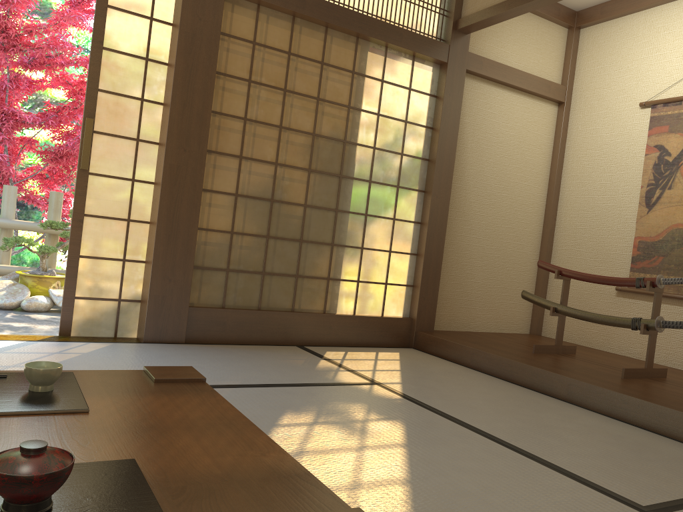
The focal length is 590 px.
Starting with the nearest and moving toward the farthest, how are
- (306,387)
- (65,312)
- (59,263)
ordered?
(306,387), (65,312), (59,263)

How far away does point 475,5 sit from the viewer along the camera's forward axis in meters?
4.47

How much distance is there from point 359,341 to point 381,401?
154 centimetres

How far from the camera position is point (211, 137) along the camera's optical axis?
378 centimetres

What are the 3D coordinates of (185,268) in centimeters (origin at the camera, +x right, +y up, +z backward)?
(-97, -8, -366)

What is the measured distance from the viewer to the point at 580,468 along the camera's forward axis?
223cm

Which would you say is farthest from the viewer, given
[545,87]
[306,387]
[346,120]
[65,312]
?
[545,87]

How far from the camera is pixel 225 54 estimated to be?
378 cm

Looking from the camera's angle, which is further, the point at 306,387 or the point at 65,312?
the point at 65,312

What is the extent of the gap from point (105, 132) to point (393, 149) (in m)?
2.04

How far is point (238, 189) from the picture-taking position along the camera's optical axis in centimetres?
389

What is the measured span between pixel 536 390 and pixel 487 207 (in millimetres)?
1872

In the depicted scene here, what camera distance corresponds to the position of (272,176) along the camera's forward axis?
4.01 m

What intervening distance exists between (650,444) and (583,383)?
640 mm

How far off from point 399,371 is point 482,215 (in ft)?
6.23

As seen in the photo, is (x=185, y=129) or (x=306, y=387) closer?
(x=306, y=387)

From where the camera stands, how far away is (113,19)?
11.6 ft

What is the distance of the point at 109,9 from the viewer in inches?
139

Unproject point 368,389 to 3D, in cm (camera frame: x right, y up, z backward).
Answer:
(14, -69, -306)

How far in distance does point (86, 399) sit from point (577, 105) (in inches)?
198

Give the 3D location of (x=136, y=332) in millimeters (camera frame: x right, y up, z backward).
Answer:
(-1298, -483, -3744)

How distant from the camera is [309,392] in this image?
2864 mm

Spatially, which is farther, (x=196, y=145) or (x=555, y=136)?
(x=555, y=136)
